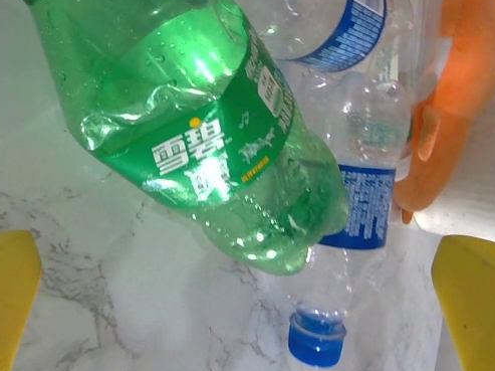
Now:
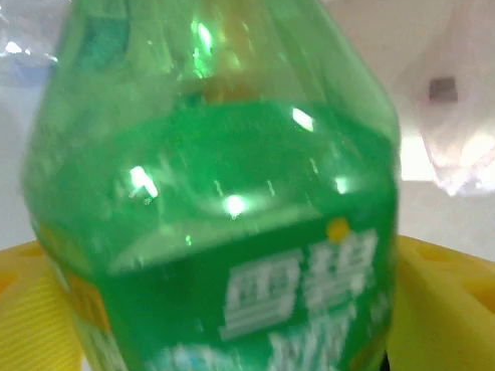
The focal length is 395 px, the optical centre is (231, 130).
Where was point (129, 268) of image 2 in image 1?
moved
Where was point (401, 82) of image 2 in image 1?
out of view
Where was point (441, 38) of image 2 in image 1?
out of view
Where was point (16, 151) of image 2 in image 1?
hidden
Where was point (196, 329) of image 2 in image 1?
moved
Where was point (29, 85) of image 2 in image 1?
hidden
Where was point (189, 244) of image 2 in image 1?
moved
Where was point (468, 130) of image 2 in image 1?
out of view
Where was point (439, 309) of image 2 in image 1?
on the gripper
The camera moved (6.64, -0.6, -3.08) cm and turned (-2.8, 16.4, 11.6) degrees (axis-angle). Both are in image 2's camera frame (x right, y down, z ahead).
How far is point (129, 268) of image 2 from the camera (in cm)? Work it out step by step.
Same point in image 1: it moved, so can't triangulate
Depth ~ 5.6 cm
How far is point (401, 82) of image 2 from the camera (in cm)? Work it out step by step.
Same point in image 1: out of view, so can't triangulate
Depth ~ 38.4 cm
